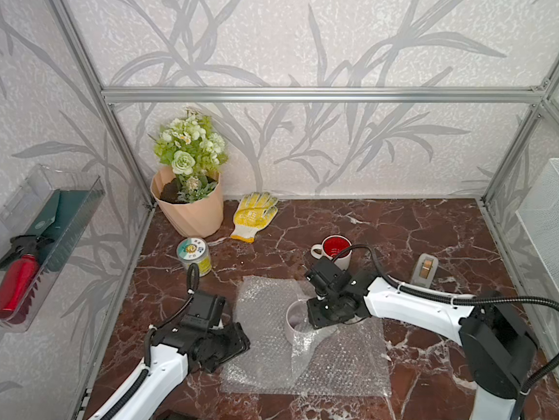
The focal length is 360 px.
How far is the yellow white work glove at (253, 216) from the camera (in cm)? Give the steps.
Physical span ≈ 12.6 cm
Edge pixels: (236, 209), (270, 223)
Apparent span = √((270 − 236)² + (223 − 209)²) = 37 px
Distance from the camera = focal length × physical span / apparent span = 360 × 12.6 / 37 = 122.6 cm
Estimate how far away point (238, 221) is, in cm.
115.8
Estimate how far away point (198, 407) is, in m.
0.814
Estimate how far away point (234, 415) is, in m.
0.804
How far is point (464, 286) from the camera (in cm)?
101.8
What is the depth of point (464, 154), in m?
1.144
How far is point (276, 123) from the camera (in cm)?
105.5
